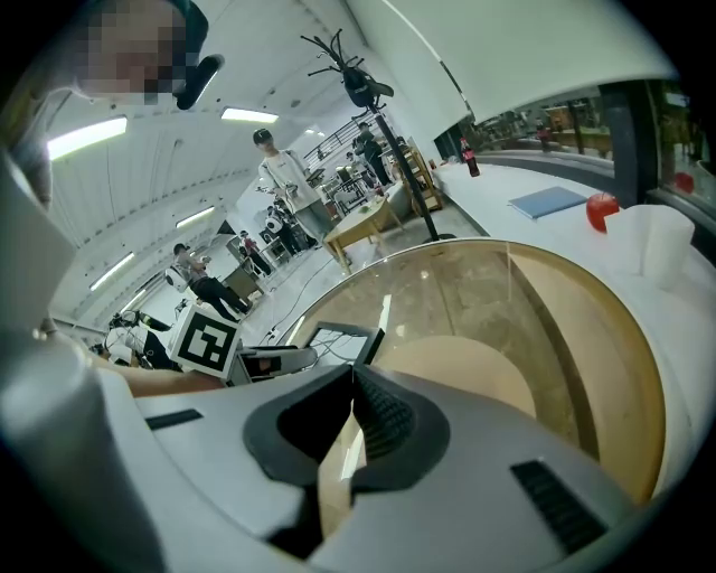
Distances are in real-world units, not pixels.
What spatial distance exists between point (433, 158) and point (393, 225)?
123.3 centimetres

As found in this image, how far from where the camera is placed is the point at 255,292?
3469 millimetres

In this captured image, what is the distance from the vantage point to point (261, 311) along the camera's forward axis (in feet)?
7.89

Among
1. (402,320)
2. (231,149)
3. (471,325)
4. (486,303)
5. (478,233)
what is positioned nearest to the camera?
(486,303)

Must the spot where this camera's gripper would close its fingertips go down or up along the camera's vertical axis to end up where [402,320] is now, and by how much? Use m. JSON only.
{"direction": "down", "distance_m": 0.048}

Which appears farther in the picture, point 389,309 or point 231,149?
point 231,149

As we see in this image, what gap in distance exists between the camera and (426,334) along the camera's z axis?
0.46 metres

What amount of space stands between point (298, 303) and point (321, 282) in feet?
1.18

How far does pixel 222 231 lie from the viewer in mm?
4213

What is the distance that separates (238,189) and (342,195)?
3.36 m

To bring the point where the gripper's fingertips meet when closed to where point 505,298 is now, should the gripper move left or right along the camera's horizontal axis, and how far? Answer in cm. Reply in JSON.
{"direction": "right", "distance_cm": 30.8}

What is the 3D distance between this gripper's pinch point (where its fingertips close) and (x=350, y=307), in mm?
359

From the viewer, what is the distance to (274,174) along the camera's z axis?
143.9 cm

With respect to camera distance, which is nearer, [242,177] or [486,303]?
[486,303]

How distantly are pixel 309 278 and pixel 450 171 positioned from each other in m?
2.12

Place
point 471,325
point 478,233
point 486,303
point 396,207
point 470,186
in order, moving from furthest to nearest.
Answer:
1. point 396,207
2. point 478,233
3. point 470,186
4. point 471,325
5. point 486,303

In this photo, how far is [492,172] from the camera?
0.73 metres

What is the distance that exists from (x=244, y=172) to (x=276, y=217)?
5.336 ft

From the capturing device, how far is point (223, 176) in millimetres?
3025

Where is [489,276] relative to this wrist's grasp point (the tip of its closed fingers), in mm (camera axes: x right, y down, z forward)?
(277, -69, 186)

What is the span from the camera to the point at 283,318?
174.3 centimetres

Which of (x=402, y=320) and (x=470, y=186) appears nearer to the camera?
(x=402, y=320)

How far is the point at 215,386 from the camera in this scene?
0.474ft

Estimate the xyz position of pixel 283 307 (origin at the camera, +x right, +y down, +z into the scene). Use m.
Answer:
(-0.894, 0.277, 2.005)

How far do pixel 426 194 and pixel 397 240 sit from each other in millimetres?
1116

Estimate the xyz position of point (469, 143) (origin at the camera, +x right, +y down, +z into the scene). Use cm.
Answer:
(105.1, -130.8, 113.1)

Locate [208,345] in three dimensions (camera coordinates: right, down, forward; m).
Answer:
(-0.162, 0.067, 0.147)
